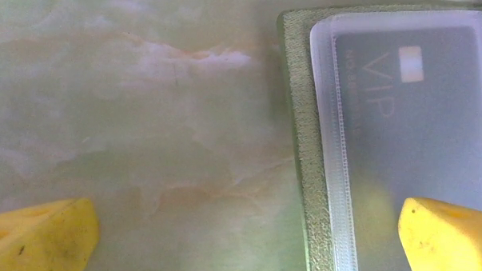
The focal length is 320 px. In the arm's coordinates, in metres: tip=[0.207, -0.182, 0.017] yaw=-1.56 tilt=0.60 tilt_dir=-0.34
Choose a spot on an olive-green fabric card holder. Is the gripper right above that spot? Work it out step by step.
Olive-green fabric card holder: pixel (301, 145)
Going straight down, the gripper lands at: (239, 187)
Gap right in the picture ≈ 0.018 m
Gap up in the picture ≈ 0.014 m
Picture right, in the arm's axes = (cos(yaw), sin(yaw)) = (cos(-1.56), sin(-1.56)) = (0.011, -1.000)
Picture up, in the arm's axes = (-sin(yaw), cos(yaw)) = (1.000, 0.011)
Move = gap right * picture right + gap up * picture up = 0.018 * (0.011, -1.000) + 0.014 * (1.000, 0.011) = (0.014, -0.018) m
Goal = tip + move = (0.207, -0.182) + (0.014, -0.018) = (0.221, -0.200) m
Distance to move = sqrt(0.014^2 + (-0.018)^2) = 0.023 m
Lined up (within 0.02 m)? 0.023 >= 0.02, so no
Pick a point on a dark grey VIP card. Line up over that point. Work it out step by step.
Dark grey VIP card: pixel (417, 105)
Going straight down, the gripper lands at: (239, 187)
Gap right in the picture ≈ 0.055 m
Gap up in the picture ≈ 0.027 m
Picture right, in the arm's axes = (cos(yaw), sin(yaw)) = (cos(-1.56), sin(-1.56)) = (0.011, -1.000)
Picture up, in the arm's axes = (-sin(yaw), cos(yaw)) = (1.000, 0.011)
Move = gap right * picture right + gap up * picture up = 0.055 * (0.011, -1.000) + 0.027 * (1.000, 0.011) = (0.028, -0.055) m
Goal = tip + move = (0.207, -0.182) + (0.028, -0.055) = (0.235, -0.237) m
Distance to move = sqrt(0.028^2 + (-0.055)^2) = 0.062 m
Lined up before moving (within 0.02 m)? 0.062 >= 0.02, so no
